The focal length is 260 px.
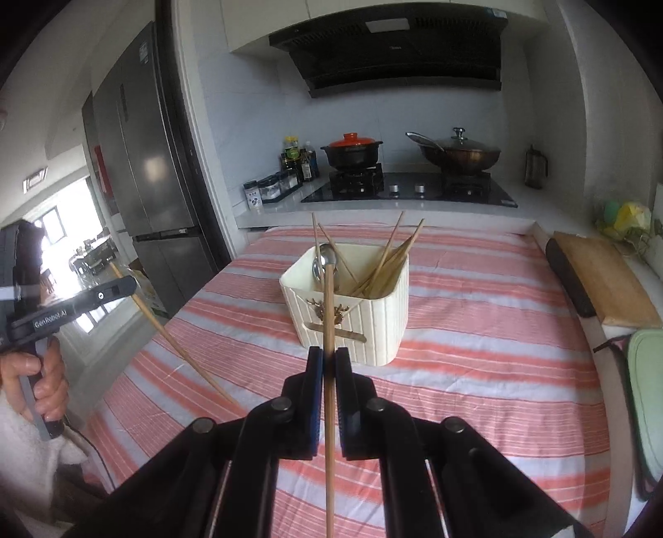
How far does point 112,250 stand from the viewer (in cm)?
307.8

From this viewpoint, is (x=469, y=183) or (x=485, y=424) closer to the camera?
(x=485, y=424)

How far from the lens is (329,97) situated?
102.5 centimetres

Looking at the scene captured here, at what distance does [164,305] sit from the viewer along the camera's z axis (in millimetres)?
1630

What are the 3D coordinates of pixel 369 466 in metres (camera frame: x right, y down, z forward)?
(0.048, 0.207, 0.236)

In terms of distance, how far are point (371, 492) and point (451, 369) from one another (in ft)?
0.654

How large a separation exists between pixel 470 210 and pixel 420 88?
0.729 m

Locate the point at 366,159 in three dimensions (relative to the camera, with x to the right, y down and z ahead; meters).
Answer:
(0.150, -0.487, 0.892)

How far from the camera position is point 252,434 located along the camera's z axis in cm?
6.3

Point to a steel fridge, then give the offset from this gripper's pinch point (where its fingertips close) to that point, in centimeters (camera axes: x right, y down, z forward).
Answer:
(145,165), offset (-85.8, -60.6, 74.3)

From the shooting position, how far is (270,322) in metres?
0.472

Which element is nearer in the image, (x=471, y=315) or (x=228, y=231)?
(x=471, y=315)

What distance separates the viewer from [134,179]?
0.963 m

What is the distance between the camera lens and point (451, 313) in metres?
0.401

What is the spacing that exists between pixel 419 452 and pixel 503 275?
1.758 ft

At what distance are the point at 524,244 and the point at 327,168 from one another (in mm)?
1041

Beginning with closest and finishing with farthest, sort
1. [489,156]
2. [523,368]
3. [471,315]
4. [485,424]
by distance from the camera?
[485,424] → [523,368] → [471,315] → [489,156]

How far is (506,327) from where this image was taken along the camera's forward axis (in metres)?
0.345

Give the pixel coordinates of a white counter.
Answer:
[551, 215]
